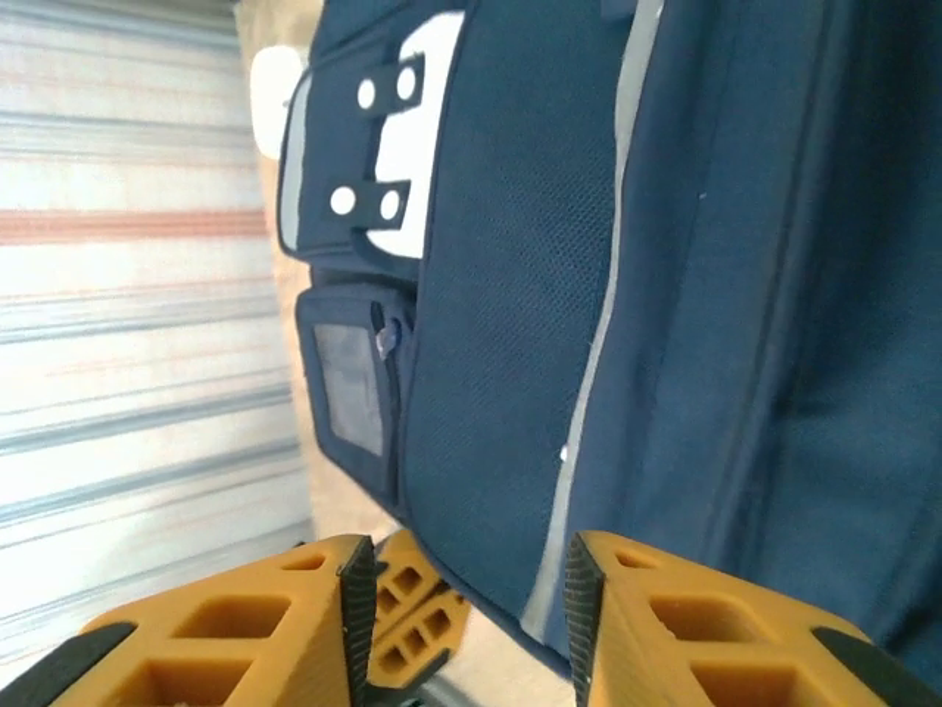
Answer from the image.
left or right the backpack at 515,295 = right
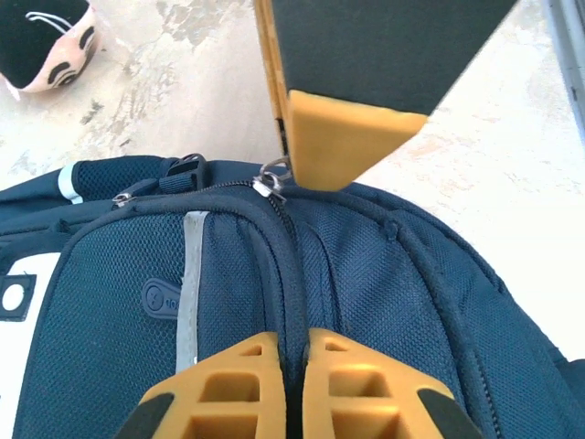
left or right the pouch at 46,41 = left
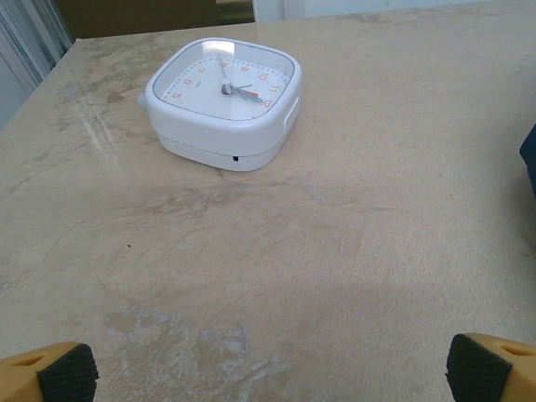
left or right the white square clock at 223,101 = left
